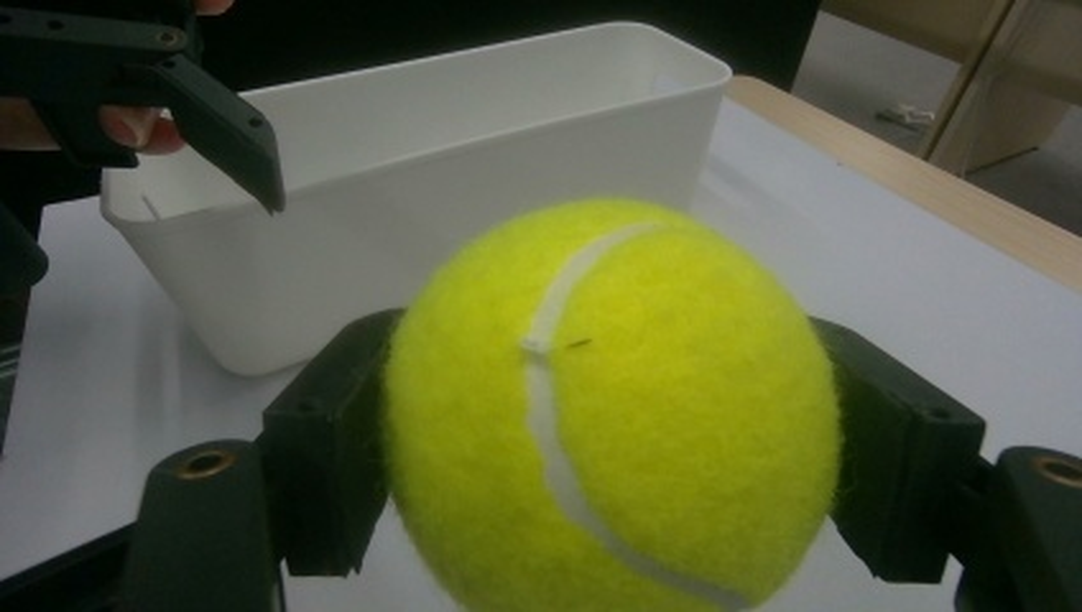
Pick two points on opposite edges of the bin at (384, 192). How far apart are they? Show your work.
True span ≈ 27.5 cm
Opposite edges: (155, 274), (707, 54)
Apparent span = √((707 − 155)² + (274 − 54)²) = 594 px
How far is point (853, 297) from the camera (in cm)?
29.8
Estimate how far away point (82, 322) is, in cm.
28.3
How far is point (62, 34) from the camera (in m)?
0.132
